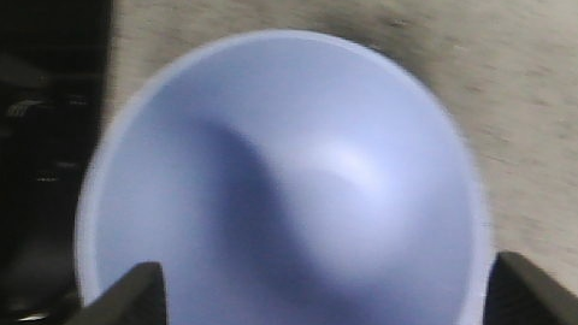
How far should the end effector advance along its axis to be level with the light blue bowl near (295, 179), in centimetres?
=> 15.8 centimetres or so.
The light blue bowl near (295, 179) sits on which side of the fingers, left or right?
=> Left, no doubt.
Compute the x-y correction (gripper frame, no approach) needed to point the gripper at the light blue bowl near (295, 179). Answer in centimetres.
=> Move 1.5 centimetres to the left and 4.6 centimetres down.
